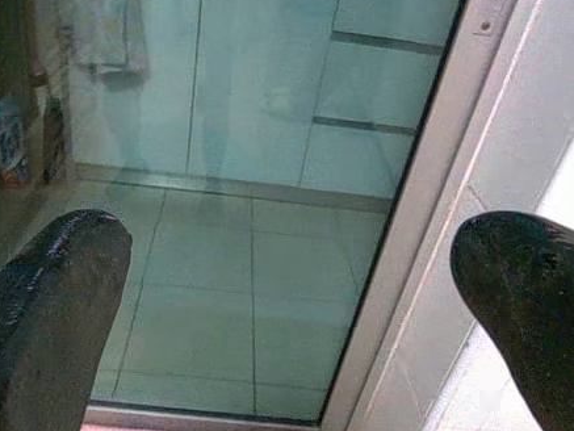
| point <385, 214> range from camera | 27.9 inches |
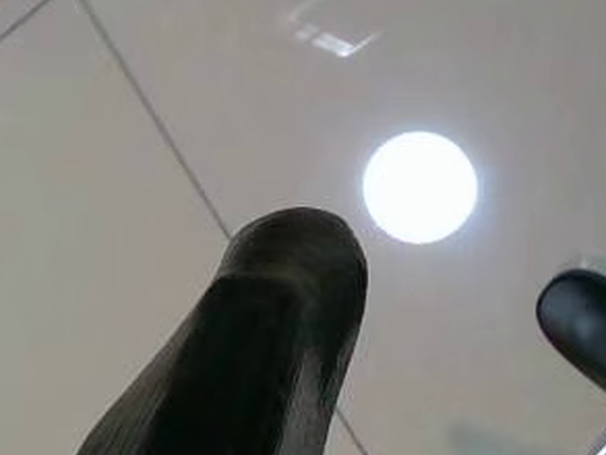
| point <491, 412> range from camera | 26.6 inches |
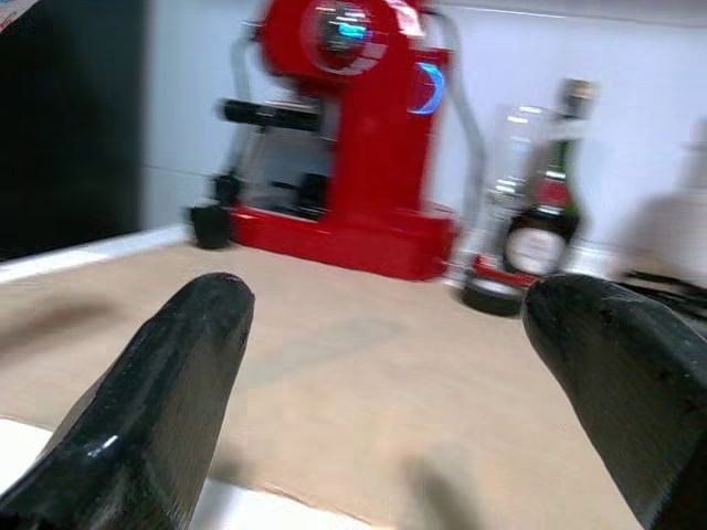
| point <383, 263> range from camera | 18.3 inches |
